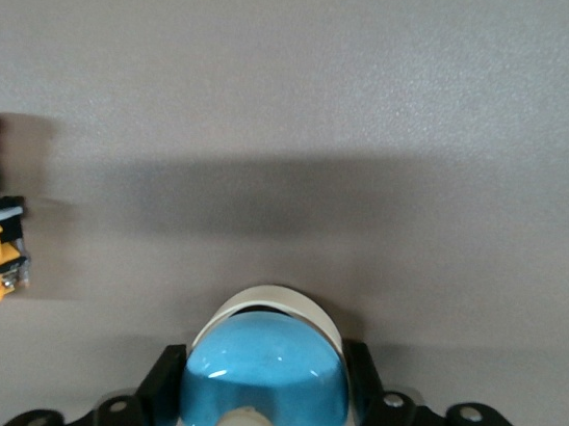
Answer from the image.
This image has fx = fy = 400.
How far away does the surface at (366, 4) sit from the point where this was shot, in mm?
The camera is 132 millimeters from the surface at (366, 4).

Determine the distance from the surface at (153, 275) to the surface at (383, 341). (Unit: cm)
It comes to 9.4 centimeters.

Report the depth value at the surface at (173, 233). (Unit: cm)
I'd estimate 15.9 centimeters.

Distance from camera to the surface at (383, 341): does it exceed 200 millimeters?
Nope

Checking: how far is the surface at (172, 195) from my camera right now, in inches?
Somewhere near 6.2 inches.

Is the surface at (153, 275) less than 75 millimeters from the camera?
Nope

